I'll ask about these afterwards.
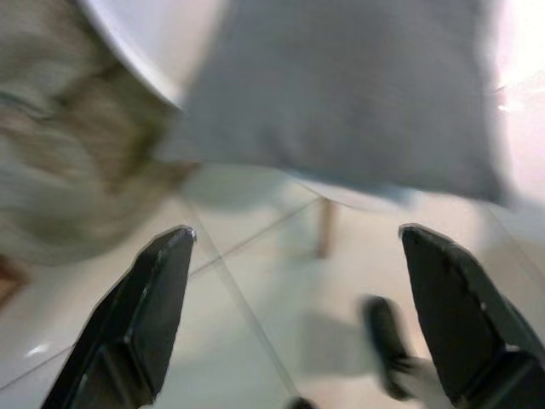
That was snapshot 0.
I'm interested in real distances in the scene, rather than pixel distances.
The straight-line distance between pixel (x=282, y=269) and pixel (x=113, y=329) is 689 millimetres.
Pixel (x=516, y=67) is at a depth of 412 millimetres.
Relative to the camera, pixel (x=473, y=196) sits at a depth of 272 millimetres.
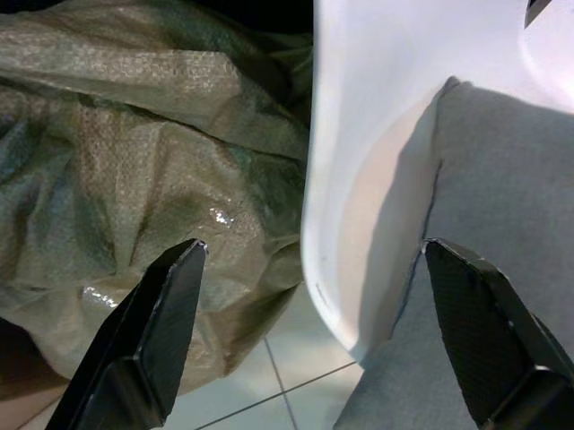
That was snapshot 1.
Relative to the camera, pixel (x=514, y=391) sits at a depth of 71 millimetres.
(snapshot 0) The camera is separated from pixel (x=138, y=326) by 70 millimetres.
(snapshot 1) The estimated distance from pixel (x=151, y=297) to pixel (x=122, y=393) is 19 millimetres.
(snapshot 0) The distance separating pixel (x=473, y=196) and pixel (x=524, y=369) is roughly 236 millimetres.
